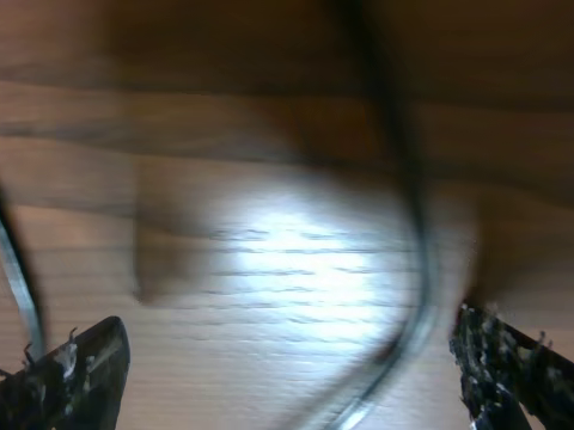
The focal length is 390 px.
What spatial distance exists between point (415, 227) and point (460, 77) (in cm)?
3.3

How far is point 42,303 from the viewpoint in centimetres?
11.2

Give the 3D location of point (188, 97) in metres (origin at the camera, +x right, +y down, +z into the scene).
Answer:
(-0.020, -0.024, 0.079)

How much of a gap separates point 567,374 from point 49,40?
0.114m

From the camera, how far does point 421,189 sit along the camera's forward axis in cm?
8.4

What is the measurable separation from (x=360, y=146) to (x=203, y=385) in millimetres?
90

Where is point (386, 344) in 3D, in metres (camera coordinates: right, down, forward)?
(0.027, 0.035, 0.106)

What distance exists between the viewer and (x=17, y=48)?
78 mm

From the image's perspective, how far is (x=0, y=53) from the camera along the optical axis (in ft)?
0.258

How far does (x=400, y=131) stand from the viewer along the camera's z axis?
78 mm

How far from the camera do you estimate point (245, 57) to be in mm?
74

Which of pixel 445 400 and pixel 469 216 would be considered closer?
pixel 469 216

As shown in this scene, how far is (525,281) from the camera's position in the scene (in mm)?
92

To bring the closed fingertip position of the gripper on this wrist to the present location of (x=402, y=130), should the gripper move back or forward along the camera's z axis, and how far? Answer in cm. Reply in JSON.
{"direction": "back", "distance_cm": 1.7}

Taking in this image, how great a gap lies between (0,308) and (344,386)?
10.6 centimetres

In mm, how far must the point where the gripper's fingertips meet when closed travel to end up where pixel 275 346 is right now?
16

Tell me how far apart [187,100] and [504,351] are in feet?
0.269

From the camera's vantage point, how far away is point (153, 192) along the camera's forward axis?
3.57 inches

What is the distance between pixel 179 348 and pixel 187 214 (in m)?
0.046

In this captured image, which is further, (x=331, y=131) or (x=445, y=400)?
(x=445, y=400)

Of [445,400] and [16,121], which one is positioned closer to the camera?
[16,121]

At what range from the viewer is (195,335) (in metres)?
0.112

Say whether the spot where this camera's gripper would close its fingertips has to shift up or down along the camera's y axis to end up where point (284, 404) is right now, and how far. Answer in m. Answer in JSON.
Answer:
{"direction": "down", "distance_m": 0.025}

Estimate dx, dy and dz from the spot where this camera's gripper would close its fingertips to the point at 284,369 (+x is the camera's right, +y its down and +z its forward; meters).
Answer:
(0.000, 0.011, 0.020)

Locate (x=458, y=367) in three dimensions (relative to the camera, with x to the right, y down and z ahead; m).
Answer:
(0.047, 0.042, 0.107)
